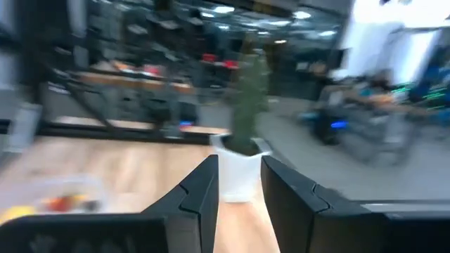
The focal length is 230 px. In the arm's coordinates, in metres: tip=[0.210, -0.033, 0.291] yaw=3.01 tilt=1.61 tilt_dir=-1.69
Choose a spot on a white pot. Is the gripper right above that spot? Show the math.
White pot: at (240, 166)
Going straight down, the gripper lands: below the image
Gap right in the image: about 0.062 m
Gap up in the image: about 0.374 m
Image right, in the arm's axes = (cos(yaw), sin(yaw)) = (cos(3.01), sin(3.01)) = (-0.991, 0.131)
Image up, in the arm's axes = (-sin(yaw), cos(yaw)) = (-0.131, -0.991)
Move = gap right * image right + gap up * image up = 0.062 * (-0.991, 0.131) + 0.374 * (-0.131, -0.991) = (-0.110, -0.363) m
Target = tip + move = (0.210, -0.033) + (-0.110, -0.363) = (0.100, -0.396) m
Length of the move = sqrt((-0.110)^2 + (-0.363)^2) = 0.379 m
Lined up (within 0.02 m)? 0.379 >= 0.02, so no
